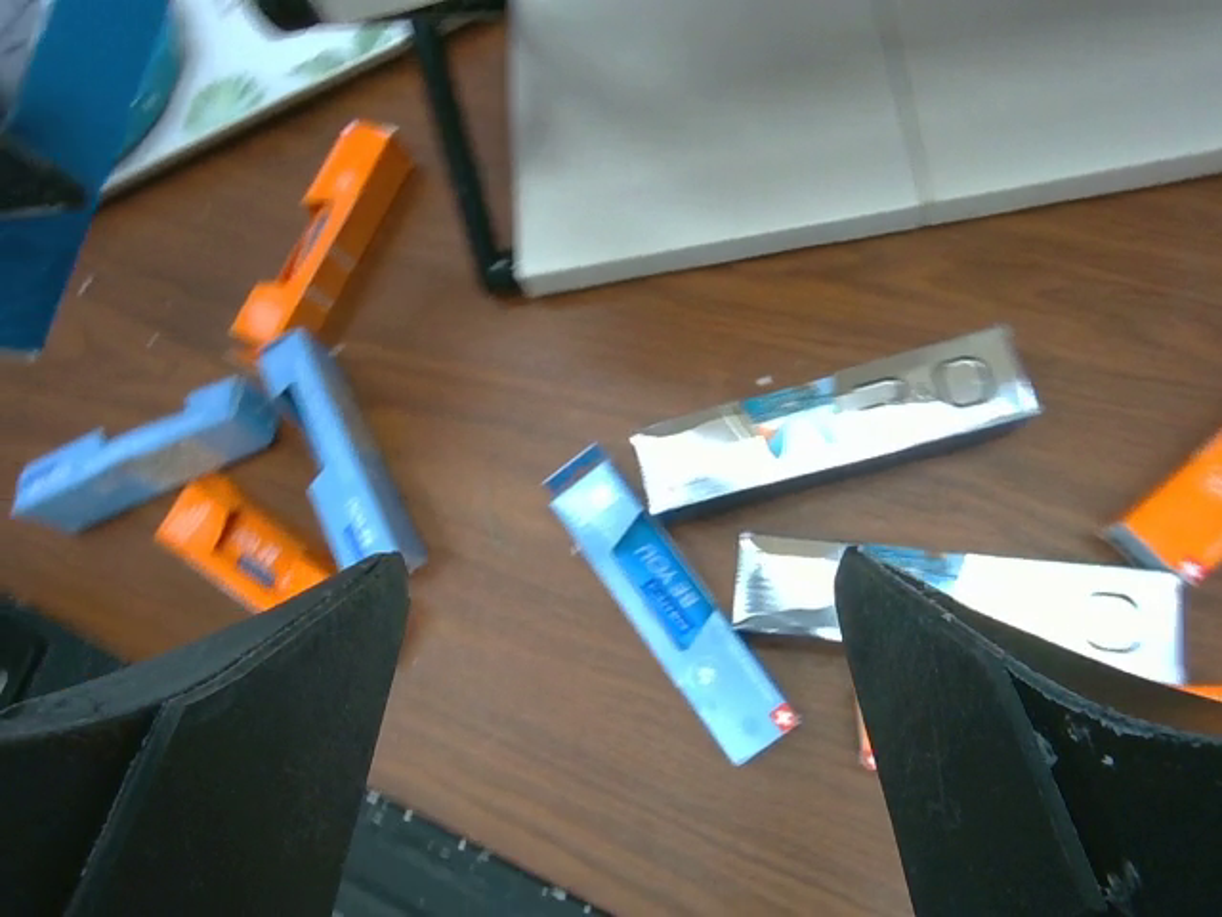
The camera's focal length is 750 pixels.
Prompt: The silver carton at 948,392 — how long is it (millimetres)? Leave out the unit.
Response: 186

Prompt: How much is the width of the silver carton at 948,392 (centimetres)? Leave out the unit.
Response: 5

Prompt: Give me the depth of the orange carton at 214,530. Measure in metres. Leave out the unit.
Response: 0.44

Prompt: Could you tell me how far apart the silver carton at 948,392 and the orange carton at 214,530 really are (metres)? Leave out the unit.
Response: 0.41

